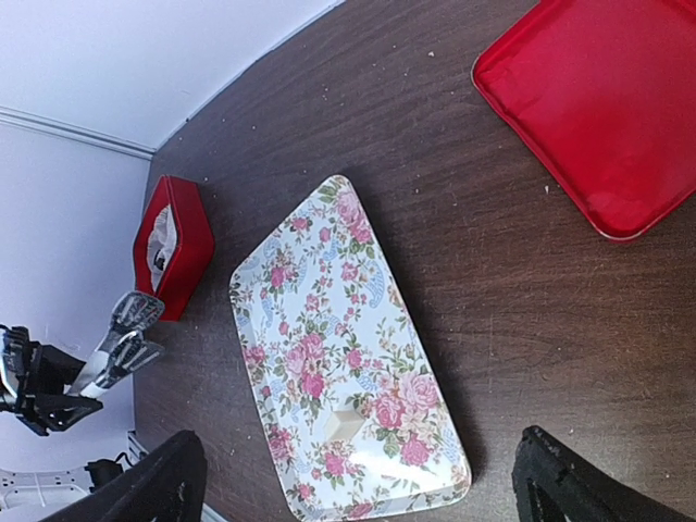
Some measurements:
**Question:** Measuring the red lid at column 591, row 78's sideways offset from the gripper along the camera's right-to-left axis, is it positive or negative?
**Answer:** Negative

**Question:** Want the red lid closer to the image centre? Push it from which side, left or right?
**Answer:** Right

